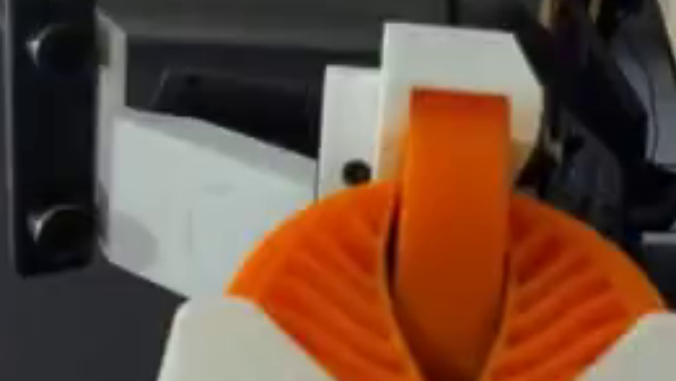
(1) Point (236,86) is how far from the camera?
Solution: 350 mm
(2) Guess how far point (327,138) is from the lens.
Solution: 257 mm
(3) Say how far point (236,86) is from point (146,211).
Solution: 59 mm
